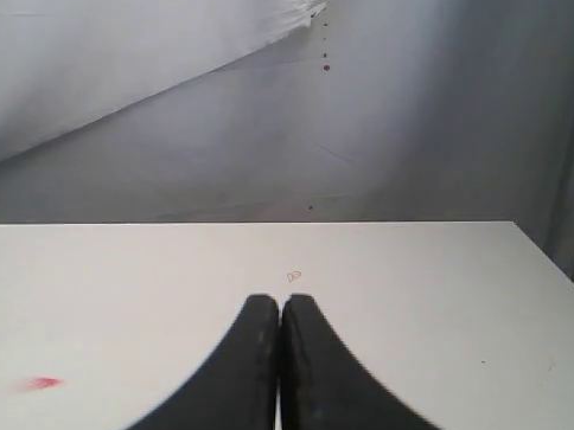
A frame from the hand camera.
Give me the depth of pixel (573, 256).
Looks like 95.3 cm.
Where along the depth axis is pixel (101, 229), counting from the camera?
It's roughly 65.3 cm from the lens.
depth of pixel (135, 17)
Somewhere near 73.8 cm.
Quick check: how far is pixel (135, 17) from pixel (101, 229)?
I'd say 28.2 cm.
